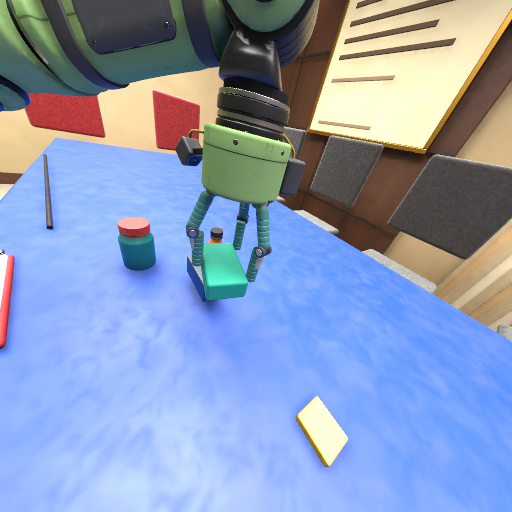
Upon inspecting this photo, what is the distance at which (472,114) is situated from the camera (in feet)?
4.195

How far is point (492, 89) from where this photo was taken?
1197 mm

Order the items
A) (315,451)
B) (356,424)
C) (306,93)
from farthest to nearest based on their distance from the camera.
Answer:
1. (306,93)
2. (356,424)
3. (315,451)

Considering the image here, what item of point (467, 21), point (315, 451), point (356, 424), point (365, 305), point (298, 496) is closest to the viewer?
point (298, 496)

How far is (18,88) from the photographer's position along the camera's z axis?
169mm

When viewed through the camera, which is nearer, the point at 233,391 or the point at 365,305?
the point at 233,391

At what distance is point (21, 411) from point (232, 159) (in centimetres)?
35.7

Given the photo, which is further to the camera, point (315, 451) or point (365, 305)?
point (365, 305)

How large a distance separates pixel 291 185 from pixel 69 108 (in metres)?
2.382

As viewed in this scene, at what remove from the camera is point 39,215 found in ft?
1.630

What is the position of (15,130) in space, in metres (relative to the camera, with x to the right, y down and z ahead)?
(-2.507, -1.308, 1.870)

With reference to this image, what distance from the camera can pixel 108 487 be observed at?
0.175 metres

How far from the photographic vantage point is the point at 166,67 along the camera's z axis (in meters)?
0.149

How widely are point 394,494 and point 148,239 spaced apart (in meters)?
0.537

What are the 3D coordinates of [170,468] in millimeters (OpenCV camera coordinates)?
(-92, 228, 192)

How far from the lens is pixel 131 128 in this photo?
233.9 centimetres

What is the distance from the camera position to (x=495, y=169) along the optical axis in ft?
3.015

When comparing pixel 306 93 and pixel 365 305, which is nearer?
pixel 365 305

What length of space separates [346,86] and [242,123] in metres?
2.510

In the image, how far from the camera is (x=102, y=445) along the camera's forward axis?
0.195 metres

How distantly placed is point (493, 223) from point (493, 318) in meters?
0.933

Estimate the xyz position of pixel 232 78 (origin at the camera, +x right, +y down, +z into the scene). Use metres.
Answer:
(-0.017, -0.132, 0.133)

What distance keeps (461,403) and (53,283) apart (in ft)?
2.552
